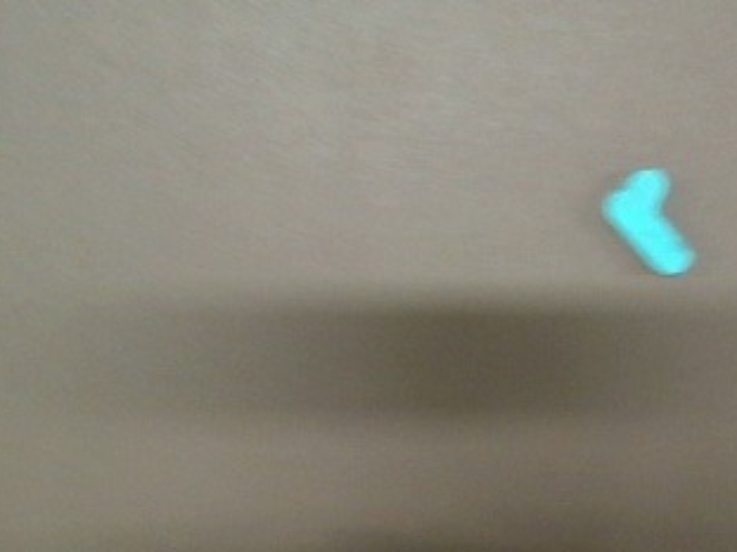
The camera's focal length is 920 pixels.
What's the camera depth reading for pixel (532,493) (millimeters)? 236 mm
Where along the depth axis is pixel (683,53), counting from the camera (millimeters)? 223 mm
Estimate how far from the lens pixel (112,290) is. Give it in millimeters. 242 mm
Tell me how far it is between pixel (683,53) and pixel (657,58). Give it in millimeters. 7 mm
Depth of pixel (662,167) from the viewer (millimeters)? 226 mm
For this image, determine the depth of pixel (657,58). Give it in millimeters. 224 mm
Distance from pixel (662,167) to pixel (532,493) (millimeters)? 91 mm
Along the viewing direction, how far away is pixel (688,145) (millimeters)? 225 mm
